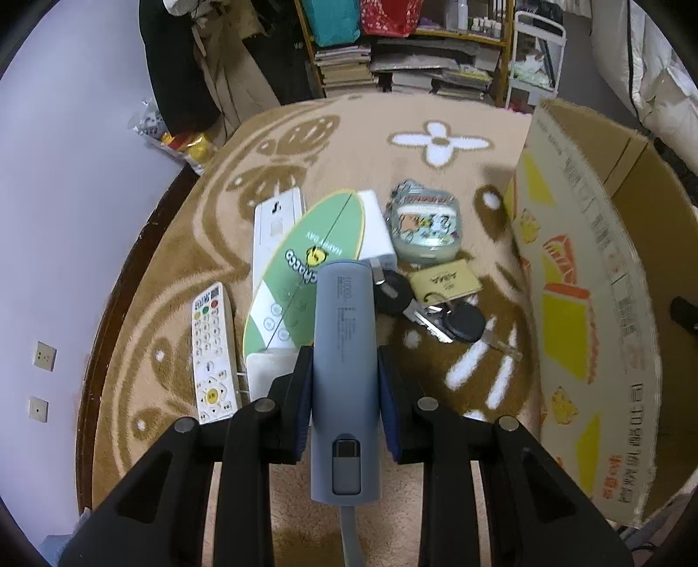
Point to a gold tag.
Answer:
[446,278]

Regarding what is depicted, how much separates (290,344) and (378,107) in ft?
1.10

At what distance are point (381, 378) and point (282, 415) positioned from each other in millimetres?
45

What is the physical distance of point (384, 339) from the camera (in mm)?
181

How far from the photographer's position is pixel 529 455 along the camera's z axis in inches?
1.99

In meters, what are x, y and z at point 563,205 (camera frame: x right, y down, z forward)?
(0.126, -0.046, 0.111)

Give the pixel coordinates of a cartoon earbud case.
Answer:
(426,231)

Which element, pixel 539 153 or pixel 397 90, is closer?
pixel 539 153

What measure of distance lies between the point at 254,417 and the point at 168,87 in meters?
0.98

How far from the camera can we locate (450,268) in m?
0.19

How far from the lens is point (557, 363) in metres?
0.12

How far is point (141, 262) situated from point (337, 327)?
1.10 meters

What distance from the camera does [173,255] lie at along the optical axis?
0.27 meters

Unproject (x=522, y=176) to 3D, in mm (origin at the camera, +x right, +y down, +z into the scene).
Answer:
(134, -81, 159)

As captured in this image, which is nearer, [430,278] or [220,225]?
[430,278]

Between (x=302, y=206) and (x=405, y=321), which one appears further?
(x=302, y=206)

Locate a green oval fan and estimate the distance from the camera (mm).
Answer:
(305, 271), 175 mm

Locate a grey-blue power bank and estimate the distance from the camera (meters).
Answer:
[344, 348], 0.110 meters

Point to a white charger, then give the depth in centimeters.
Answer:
(377, 231), 18.6 centimeters

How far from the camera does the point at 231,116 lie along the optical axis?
0.80 metres

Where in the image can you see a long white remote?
(274, 231)

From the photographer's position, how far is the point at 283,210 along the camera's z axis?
0.23 m

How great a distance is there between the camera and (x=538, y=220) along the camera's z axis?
0.476 feet
